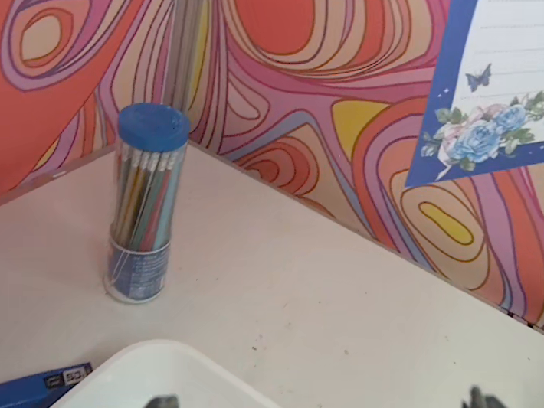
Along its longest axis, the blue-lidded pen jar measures 8.4 inches.
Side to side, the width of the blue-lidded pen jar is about 2.2 inches.
